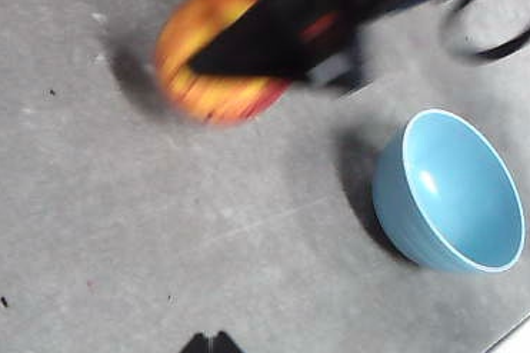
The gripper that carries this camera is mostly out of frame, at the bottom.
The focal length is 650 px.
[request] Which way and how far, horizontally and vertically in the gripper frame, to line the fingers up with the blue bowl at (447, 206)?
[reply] 18.3 cm to the right and 11.6 cm down
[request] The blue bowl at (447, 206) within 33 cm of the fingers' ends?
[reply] No
